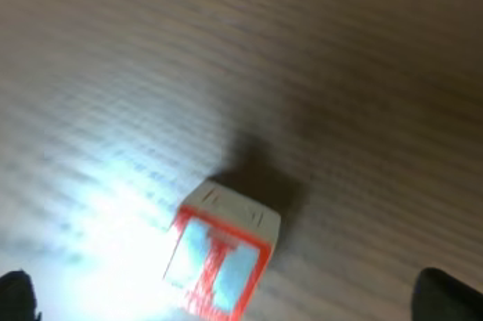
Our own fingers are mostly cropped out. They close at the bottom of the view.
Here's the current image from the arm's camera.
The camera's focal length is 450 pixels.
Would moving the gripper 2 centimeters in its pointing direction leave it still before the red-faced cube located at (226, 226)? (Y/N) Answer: Y
